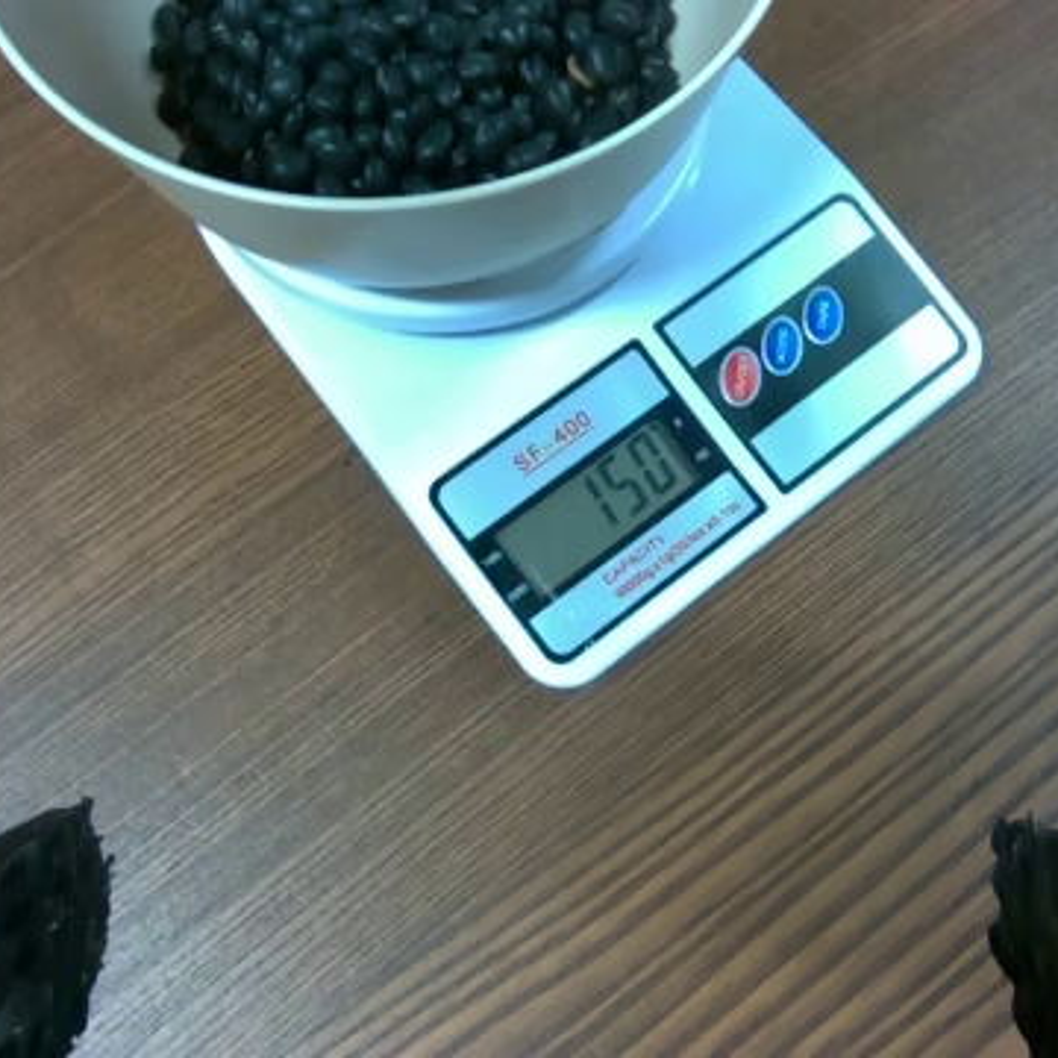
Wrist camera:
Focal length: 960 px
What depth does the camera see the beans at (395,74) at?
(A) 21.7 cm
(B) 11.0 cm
(A) 21.7 cm

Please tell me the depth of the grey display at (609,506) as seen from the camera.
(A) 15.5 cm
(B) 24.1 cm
(B) 24.1 cm

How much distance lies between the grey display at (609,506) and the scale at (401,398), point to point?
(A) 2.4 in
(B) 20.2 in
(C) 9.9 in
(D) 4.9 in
(A) 2.4 in

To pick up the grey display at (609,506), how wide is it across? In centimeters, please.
1.9 cm

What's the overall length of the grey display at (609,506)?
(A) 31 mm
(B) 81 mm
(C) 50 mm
(C) 50 mm

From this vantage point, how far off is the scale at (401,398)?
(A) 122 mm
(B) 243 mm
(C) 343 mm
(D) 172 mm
(B) 243 mm

